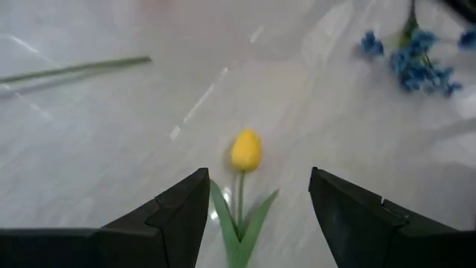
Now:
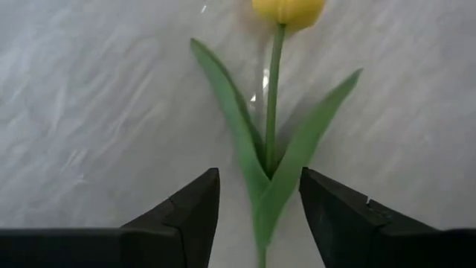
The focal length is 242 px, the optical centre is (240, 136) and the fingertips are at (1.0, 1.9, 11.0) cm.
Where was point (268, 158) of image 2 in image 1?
[238, 233]
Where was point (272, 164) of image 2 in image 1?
[241, 234]
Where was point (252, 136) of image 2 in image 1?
[231, 220]
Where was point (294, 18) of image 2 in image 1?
[248, 168]
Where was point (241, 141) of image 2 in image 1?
[225, 223]
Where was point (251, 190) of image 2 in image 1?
[228, 249]
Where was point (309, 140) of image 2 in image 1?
[259, 224]
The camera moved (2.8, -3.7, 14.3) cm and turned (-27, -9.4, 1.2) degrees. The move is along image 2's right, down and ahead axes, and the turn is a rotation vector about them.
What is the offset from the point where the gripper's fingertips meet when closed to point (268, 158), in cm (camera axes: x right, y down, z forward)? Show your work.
In image 1: (238, 233)
Lens distortion: small
Corrected for the turn = (238, 233) rotated by (27, 9.4, -1.2) degrees = (278, 114)
Disparity in y = 114 - 158 = -44 px
Pixels from centre = 114 - 136 = -22 px
Depth = (focal length × move down - pixels from centre × move ahead) / disparity = (242 × (-3.7) - (-22) × 14.3) / (-44) = (-895.4 - (-314.6)) / (-44) = -580.8 / (-44) = 13.2 cm
Right of the camera = (x - centre x) × depth / focal length = (268 - 240) × 13.2 / 242 = 1.5 cm
Down from the camera = (y - centre y) × depth / focal length = (158 - 136) × 13.2 / 242 = 1.2 cm
From the fingertips = (right, down, depth) - fingertips = (1.5, 1.2, 13.2) - (1.0, 1.9, 11.0) = (0.5, -0.7, 2.2) cm
Would closing now pinch that exact spot? no
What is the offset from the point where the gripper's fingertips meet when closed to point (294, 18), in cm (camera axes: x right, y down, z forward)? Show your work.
In image 1: (248, 168)
Lens distortion: small
Corrected for the turn = (248, 168) rotated by (27, 9.4, -1.2) degrees = (290, 49)
Disparity in y = 49 - 18 = 31 px
Pixels from centre = 49 - 136 = -87 px
Depth = (focal length × move down - pixels from centre × move ahead) / disparity = (242 × (-3.7) - (-87) × 14.3) / 31 = (-895.4 - (-1244.1)) / 31 = 348.7 / 31 = 11.2 cm
Right of the camera = (x - centre x) × depth / focal length = (294 - 240) × 11.2 / 242 = 2.5 cm
Down from the camera = (y - centre y) × depth / focal length = (18 - 136) × 11.2 / 242 = -5.5 cm
From the fingertips = (right, down, depth) - fingertips = (2.5, -5.5, 11.2) - (1.0, 1.9, 11.0) = (1.5, -7.4, 0.2) cm
Would closing now pinch that exact spot? no
